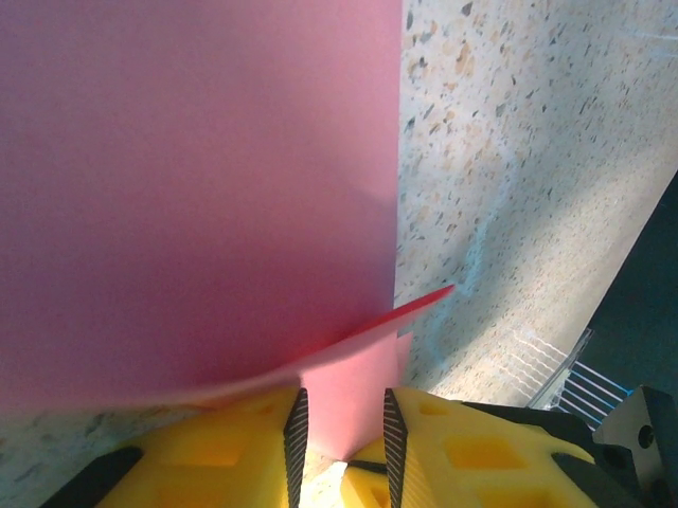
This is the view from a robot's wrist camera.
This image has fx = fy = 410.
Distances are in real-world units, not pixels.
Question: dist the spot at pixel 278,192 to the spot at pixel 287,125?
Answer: They're about 1.0 cm apart.

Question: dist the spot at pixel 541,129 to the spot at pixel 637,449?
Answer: They're about 9.9 cm apart.

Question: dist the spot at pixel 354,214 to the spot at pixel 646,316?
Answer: They're about 62.3 cm apart.

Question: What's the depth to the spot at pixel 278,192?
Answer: Roughly 6.3 cm.

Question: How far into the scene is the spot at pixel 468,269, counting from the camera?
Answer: That's 13.7 cm.

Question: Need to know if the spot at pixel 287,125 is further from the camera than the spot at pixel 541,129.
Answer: No.

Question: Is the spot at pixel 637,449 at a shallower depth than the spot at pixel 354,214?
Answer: No.

